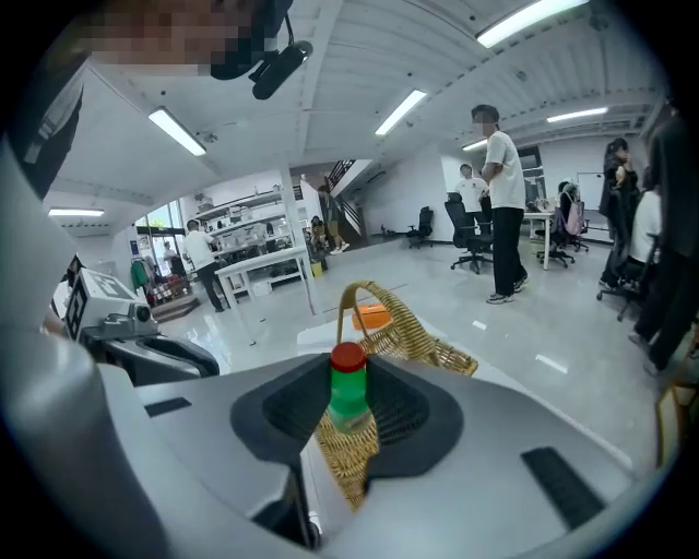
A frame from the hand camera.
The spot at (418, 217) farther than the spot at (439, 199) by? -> Roughly 82 cm
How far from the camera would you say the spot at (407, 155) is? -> Roughly 410 cm
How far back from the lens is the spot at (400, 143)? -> Roughly 344 cm
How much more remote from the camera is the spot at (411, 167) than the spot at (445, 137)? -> Roughly 112 cm
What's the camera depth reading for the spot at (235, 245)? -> Roughly 270 cm
